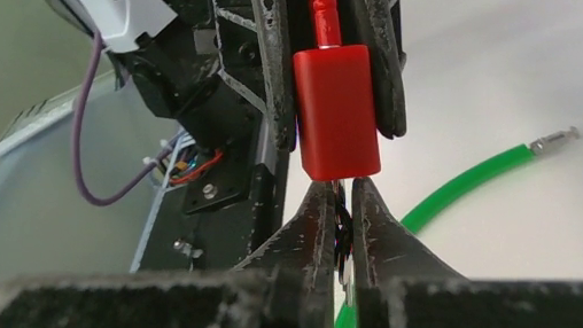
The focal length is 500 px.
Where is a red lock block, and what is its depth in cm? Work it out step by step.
Pixel: (334, 86)
Endpoints: (329, 48), (342, 178)
Size in pixels = sqrt((342 - 329)**2 + (178 - 48)**2) = 131 px
True size ~ 2.9 cm
Depth = focal length * true size / size in pixels = 500 * 2.9 / 131 = 11.1 cm
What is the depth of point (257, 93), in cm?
16.1
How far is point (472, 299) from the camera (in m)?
0.033
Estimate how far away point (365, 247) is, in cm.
8.9
